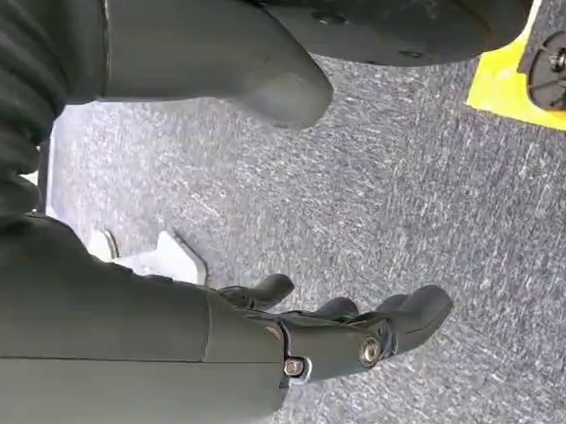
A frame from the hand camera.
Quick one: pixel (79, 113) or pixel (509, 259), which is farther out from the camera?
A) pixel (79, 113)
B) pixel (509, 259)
A) pixel (79, 113)
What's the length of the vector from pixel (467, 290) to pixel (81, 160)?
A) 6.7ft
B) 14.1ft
A) 6.7ft
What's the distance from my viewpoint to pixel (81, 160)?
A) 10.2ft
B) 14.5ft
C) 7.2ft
C) 7.2ft
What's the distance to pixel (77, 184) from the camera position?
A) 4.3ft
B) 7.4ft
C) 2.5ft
B) 7.4ft
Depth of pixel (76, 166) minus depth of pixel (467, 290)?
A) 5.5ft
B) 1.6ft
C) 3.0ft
A) 5.5ft
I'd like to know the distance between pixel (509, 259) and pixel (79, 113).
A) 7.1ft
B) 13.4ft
A) 7.1ft
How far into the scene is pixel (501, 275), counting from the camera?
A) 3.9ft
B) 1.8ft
B) 1.8ft
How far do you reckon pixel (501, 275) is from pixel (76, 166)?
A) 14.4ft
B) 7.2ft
B) 7.2ft
